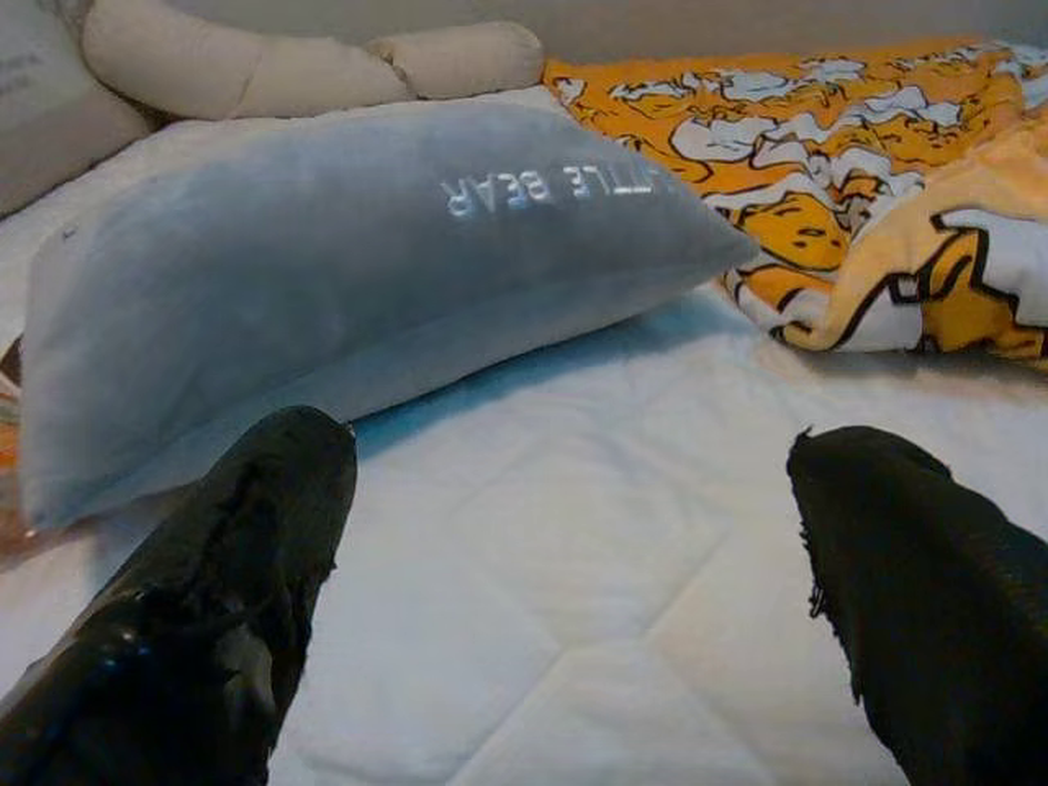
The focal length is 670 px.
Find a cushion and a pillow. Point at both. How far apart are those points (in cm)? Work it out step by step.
Cushion: pixel (493, 56), depth ≈ 110.0 cm
Pillow: pixel (339, 269), depth ≈ 31.0 cm
Offset across the image ≈ 49.2 cm
Depth offset = 110.0 - 31.0 = 79.0 cm
Total distance = √(offset across the image² + depth offset²) = √(49.2² + 79.0²) = 93.1 cm
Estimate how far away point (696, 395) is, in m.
0.39
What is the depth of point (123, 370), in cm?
27.8
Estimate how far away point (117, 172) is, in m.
0.88
